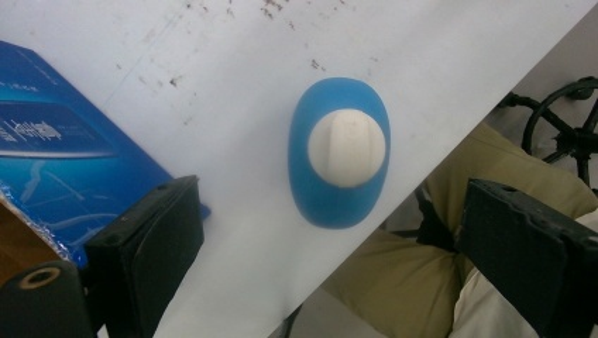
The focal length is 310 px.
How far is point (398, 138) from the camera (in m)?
0.31
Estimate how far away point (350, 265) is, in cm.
47.1
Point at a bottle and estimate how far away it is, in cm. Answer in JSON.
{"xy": [339, 152], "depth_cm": 12.3}
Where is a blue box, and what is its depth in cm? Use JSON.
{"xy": [59, 162], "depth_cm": 20.6}
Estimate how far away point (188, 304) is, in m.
0.34
